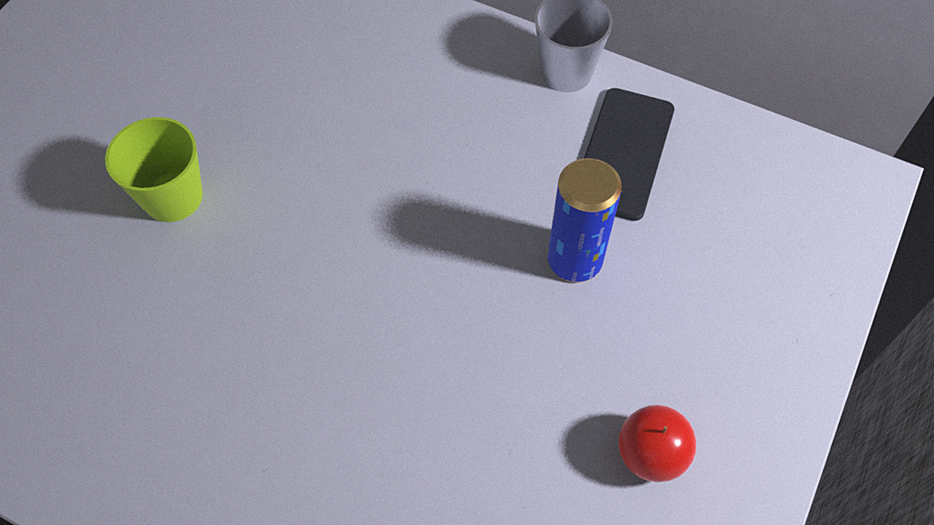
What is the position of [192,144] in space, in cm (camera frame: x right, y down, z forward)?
(-25.7, -11.1, 89.0)

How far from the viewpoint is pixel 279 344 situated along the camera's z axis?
0.868 metres

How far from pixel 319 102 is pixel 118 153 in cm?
21.3

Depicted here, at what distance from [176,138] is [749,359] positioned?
57.5cm

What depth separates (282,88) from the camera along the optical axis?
3.319 ft

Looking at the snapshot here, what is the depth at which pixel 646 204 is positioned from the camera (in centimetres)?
93.1

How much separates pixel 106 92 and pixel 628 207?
561 millimetres

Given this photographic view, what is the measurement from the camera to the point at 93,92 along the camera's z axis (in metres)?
1.010

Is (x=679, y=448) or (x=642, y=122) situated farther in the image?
(x=642, y=122)

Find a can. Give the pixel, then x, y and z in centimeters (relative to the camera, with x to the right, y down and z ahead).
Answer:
[583,219], at (9.7, -3.6, 79.5)

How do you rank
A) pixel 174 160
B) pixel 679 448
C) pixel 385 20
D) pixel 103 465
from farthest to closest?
1. pixel 385 20
2. pixel 174 160
3. pixel 103 465
4. pixel 679 448

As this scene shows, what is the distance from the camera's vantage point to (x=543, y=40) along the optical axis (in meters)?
0.943

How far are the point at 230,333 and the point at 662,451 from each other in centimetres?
39.9

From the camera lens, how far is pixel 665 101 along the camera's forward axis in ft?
3.251

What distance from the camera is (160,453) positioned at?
0.819m

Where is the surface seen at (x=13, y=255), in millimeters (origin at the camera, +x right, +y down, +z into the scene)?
(-435, -7, 915)

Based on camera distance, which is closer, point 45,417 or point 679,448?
point 679,448

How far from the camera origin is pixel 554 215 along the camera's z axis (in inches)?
32.72
